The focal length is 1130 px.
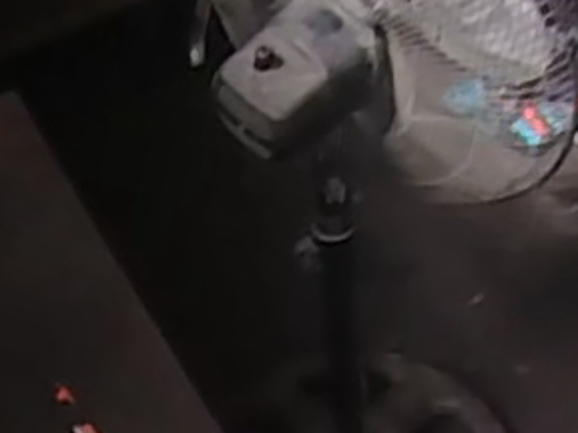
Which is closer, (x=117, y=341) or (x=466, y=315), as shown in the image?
(x=117, y=341)

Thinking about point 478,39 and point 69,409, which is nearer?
point 69,409

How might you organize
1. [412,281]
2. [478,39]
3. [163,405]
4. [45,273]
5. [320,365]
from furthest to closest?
[412,281], [320,365], [478,39], [45,273], [163,405]

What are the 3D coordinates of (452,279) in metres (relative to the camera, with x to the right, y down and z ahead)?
(0.310, 0.121, 2.157)

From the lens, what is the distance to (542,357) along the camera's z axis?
1.861 metres

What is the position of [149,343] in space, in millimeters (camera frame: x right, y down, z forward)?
(-106, 96, 844)

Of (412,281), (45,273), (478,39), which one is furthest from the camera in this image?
(412,281)

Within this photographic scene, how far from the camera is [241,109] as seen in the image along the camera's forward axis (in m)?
1.103

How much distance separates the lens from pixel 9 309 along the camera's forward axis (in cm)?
88.5

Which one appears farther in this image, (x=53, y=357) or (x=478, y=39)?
(x=478, y=39)

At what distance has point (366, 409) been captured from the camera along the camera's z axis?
1.736 m

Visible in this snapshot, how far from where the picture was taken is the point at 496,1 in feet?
3.394

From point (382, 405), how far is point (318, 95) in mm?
771

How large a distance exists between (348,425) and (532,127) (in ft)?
2.780

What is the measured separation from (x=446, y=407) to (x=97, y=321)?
1.010 metres

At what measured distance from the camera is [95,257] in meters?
0.928

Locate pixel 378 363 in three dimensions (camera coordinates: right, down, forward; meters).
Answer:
(0.145, 0.240, 1.830)

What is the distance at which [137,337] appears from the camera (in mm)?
847

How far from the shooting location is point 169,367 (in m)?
0.827

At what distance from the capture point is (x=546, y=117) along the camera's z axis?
227.6cm

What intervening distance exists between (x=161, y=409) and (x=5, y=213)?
0.922 feet

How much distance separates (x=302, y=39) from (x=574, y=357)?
37.35 inches

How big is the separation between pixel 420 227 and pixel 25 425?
138.0 cm
